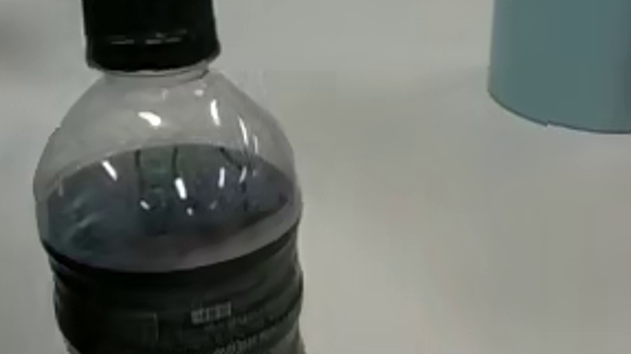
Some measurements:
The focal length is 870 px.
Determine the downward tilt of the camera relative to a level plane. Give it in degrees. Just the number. 27
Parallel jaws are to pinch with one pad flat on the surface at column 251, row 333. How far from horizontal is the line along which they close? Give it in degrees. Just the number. 7
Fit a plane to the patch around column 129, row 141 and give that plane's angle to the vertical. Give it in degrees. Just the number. 39
